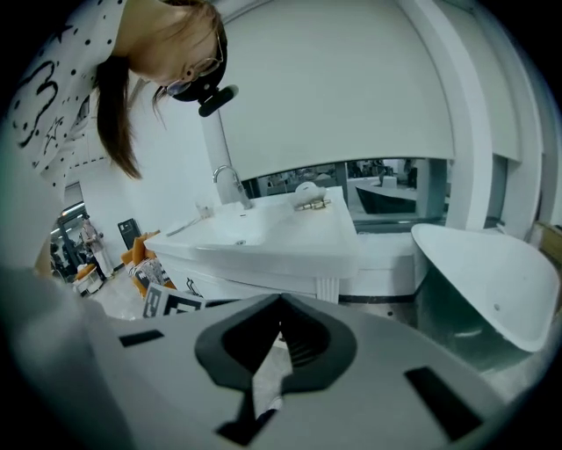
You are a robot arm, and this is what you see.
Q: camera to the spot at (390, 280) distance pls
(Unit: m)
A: 0.681 m
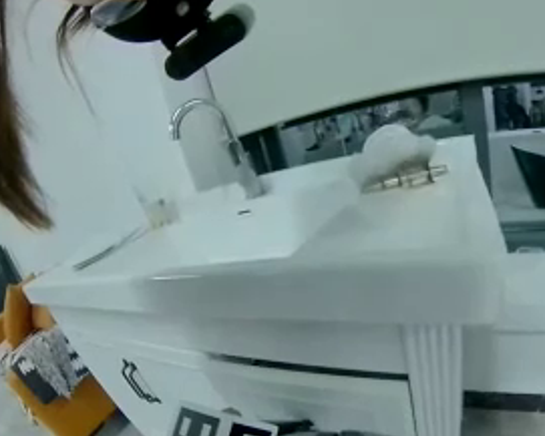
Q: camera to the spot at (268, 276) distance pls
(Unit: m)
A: 0.240 m
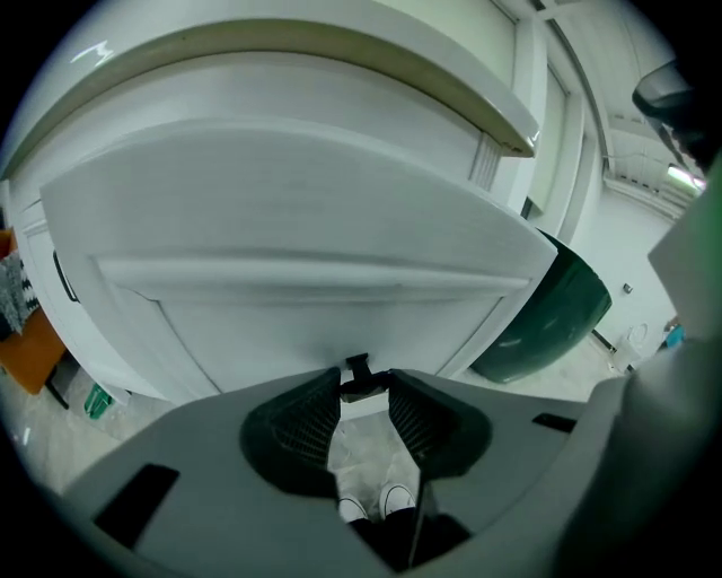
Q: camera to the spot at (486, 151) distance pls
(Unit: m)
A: 0.734 m
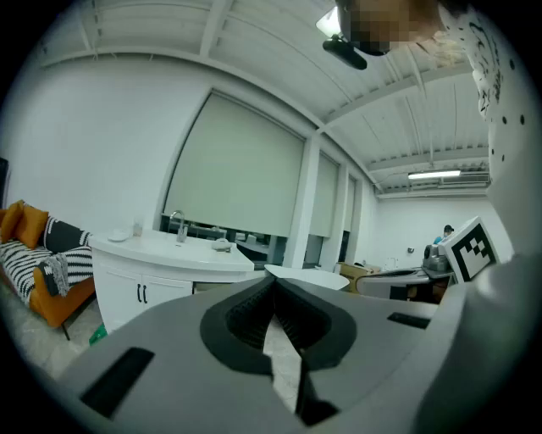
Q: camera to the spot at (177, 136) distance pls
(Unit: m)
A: 0.899 m
